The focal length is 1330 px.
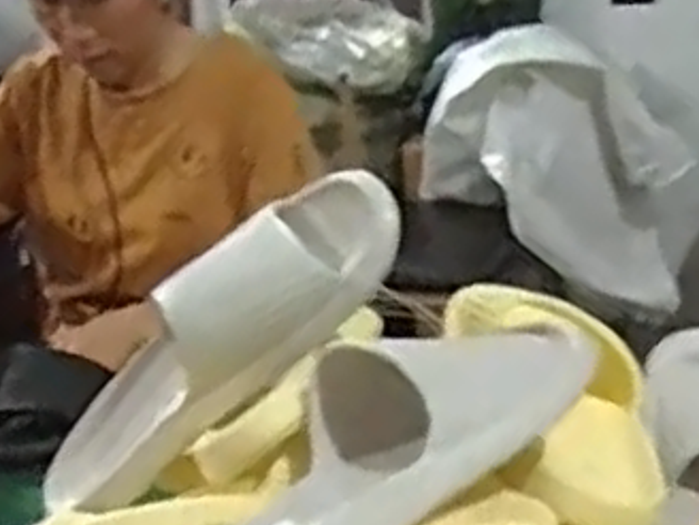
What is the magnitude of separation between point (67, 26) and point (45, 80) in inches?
6.55

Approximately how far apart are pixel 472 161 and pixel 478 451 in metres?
1.585

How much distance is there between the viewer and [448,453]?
24.43 inches

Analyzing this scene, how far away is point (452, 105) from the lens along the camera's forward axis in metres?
2.207

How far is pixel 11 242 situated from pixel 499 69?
876 mm

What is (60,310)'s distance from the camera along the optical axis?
56.75 inches

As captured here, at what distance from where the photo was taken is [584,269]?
2186 millimetres

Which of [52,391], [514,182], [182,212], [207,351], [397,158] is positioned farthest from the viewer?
[397,158]

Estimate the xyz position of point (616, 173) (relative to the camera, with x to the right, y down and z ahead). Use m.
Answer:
(0.418, -0.139, 2.137)

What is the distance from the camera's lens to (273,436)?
70.9 cm

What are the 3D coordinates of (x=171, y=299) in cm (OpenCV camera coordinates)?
(-10.7, 2.2, 79.0)

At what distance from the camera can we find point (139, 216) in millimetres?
1381

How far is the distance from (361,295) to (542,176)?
143.3 cm

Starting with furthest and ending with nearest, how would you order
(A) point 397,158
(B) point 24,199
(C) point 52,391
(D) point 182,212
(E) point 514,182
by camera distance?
(A) point 397,158, (E) point 514,182, (B) point 24,199, (D) point 182,212, (C) point 52,391

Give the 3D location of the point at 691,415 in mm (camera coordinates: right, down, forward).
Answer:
(208, 93, 834)

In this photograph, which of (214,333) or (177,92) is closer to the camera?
(214,333)

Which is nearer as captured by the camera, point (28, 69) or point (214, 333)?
point (214, 333)

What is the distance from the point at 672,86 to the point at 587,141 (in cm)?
47.9

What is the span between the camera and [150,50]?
135.4cm

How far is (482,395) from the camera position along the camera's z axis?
0.645 meters

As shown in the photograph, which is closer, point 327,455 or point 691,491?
point 327,455

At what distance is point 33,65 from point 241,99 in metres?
0.246

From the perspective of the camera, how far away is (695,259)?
8.109ft
